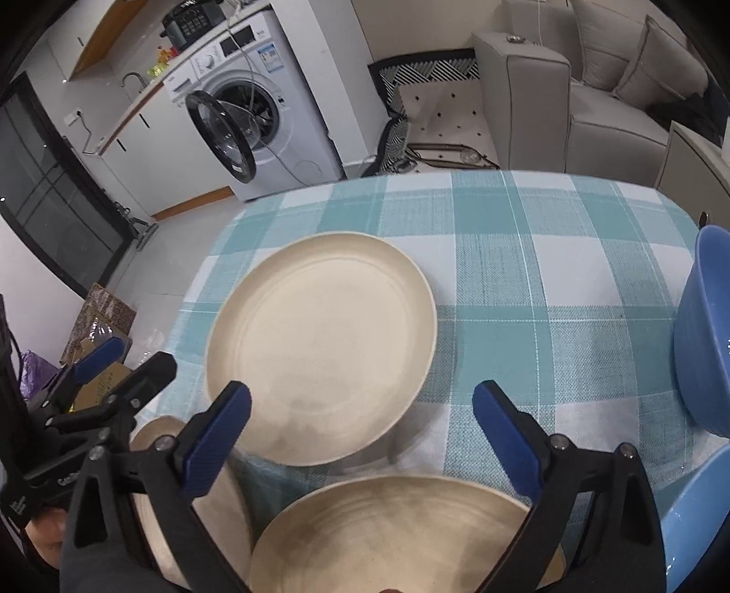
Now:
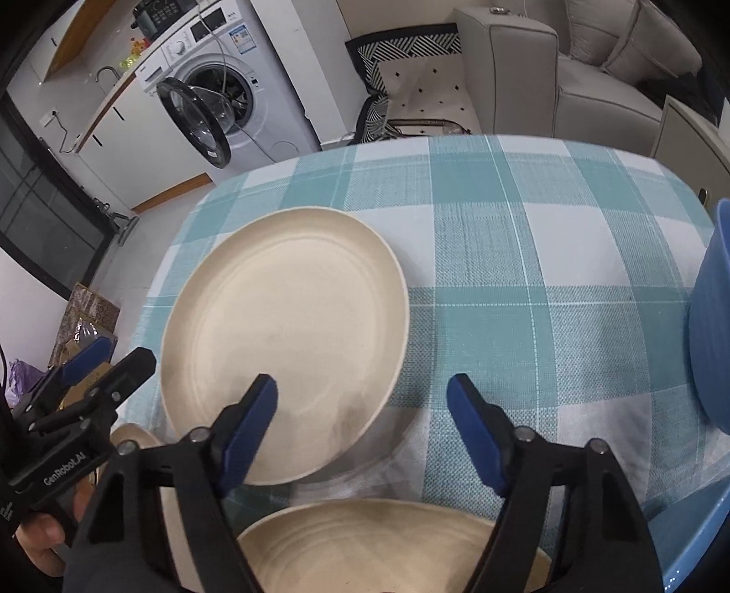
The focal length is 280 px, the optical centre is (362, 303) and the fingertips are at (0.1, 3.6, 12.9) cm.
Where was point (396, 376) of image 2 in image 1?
[424, 379]
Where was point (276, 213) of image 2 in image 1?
[318, 235]
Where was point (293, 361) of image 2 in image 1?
[330, 364]
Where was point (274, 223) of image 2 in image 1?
[316, 244]
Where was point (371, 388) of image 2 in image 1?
[401, 389]
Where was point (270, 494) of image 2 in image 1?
[310, 473]
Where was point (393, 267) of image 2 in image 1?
[424, 288]
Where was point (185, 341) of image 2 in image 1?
[229, 345]
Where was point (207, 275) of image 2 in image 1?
[251, 287]
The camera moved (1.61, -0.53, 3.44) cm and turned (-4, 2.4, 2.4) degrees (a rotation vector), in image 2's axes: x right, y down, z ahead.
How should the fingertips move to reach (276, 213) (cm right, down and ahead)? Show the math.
In image 1: (318, 235)
Lens distortion: too large to triangulate
Depth ≈ 21.3 cm
Right of the camera ≈ -7.0 cm
Down from the camera ≈ -7.4 cm
From the fingertips = (right, down, depth) - fingertips = (-7.0, -7.4, 21.3) - (0.1, 3.6, 12.9) = (-7.1, -11.0, 8.4) cm
Is that point where the fingertips would close? no
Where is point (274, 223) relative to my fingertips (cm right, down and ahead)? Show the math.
In image 1: (316, 244)
Lens distortion: too large to triangulate
Depth ≈ 21.8 cm
Right of the camera ≈ -7.2 cm
Down from the camera ≈ -6.6 cm
From the fingertips = (right, down, depth) - fingertips = (-7.2, -6.6, 21.8) - (0.1, 3.6, 12.9) = (-7.3, -10.2, 8.9) cm
Is that point where the fingertips would close? no
